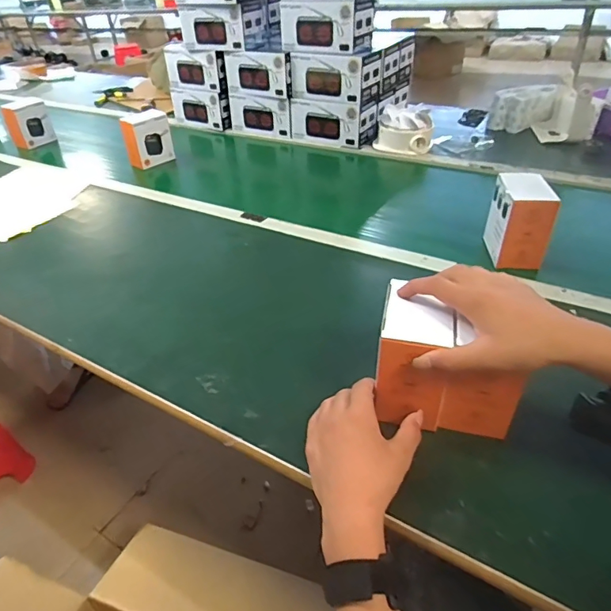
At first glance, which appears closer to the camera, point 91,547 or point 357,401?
point 357,401

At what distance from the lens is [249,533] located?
1094mm

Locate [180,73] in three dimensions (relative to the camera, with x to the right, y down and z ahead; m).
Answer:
(-0.345, -0.636, 1.238)

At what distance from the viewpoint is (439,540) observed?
381 mm

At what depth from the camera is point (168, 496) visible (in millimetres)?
1178

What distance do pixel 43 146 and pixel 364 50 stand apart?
2.954 feet

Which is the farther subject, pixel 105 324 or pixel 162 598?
pixel 162 598

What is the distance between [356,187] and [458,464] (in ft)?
2.835

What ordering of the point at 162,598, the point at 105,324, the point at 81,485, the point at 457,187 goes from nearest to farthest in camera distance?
1. the point at 105,324
2. the point at 162,598
3. the point at 457,187
4. the point at 81,485

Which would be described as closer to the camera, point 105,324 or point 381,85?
point 105,324

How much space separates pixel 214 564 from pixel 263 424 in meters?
0.521

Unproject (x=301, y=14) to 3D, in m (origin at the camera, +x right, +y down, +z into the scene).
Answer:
(-0.011, -0.654, 1.029)

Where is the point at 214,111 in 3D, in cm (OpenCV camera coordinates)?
(-25.2, -53.5, 125.4)

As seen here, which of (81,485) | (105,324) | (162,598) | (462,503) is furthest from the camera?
(81,485)

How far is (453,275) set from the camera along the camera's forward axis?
1.493 feet

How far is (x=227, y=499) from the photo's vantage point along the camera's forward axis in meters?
1.148

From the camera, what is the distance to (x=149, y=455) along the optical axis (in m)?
1.266

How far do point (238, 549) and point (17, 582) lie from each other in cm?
46.9

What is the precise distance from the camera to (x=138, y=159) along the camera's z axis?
1054 millimetres

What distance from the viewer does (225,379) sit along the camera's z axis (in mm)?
528

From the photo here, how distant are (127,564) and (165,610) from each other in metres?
0.112

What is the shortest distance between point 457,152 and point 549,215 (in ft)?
1.547

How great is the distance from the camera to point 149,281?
2.260 feet
